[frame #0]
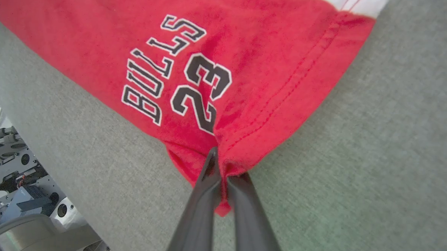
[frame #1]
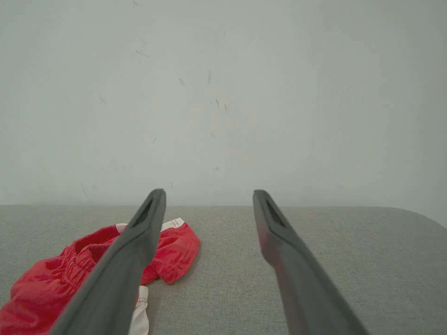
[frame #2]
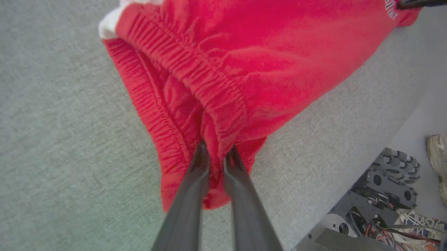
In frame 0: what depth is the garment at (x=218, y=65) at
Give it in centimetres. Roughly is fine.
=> 12 cm
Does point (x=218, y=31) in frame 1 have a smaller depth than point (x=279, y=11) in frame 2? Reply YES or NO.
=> NO
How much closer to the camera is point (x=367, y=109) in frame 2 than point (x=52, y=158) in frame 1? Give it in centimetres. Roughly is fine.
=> 44 cm
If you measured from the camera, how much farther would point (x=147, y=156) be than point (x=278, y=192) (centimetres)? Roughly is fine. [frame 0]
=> 2 cm
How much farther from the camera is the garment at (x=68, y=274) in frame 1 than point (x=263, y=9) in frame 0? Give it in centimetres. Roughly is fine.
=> 11 cm
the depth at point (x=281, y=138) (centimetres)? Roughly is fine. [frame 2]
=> 13 cm
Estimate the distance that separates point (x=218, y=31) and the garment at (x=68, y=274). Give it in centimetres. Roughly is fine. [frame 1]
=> 48 cm
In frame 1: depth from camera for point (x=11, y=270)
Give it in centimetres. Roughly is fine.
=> 30 cm
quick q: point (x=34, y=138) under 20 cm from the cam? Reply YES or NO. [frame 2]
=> YES
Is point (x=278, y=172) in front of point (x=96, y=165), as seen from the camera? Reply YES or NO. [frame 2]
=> NO
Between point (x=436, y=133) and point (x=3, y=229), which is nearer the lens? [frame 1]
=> point (x=3, y=229)
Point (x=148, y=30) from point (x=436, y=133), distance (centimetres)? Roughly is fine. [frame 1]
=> 67 cm
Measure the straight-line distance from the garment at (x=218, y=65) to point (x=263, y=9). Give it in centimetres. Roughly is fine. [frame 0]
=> 4 cm
